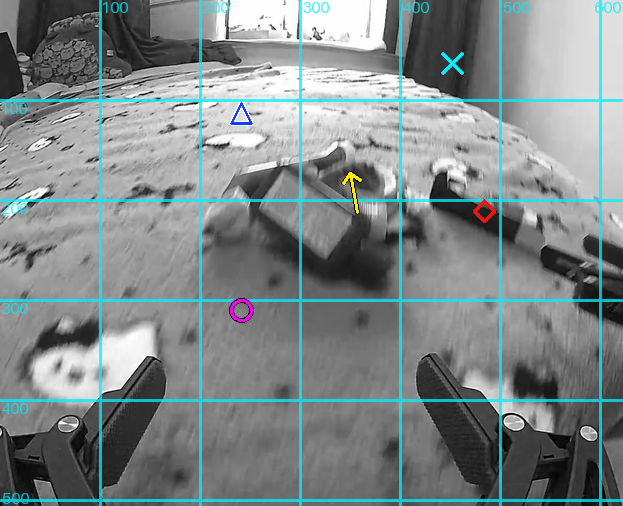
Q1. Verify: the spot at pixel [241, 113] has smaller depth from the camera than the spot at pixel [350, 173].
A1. No.

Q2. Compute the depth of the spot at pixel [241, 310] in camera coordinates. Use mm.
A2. 183 mm.

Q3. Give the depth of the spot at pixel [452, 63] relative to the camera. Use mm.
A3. 1402 mm.

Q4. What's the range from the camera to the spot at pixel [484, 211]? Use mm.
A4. 273 mm.

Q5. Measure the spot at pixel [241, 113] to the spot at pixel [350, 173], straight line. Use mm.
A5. 367 mm.

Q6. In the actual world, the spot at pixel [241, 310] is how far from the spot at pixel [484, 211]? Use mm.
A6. 245 mm.

